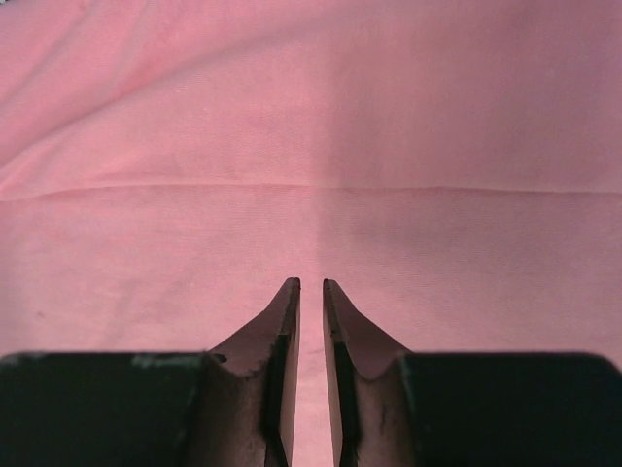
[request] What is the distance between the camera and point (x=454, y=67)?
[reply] Roughly 140 mm.
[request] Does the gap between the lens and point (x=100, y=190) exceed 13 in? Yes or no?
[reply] No
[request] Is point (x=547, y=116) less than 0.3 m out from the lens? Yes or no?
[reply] Yes
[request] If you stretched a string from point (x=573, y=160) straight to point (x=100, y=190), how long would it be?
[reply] About 236 mm.
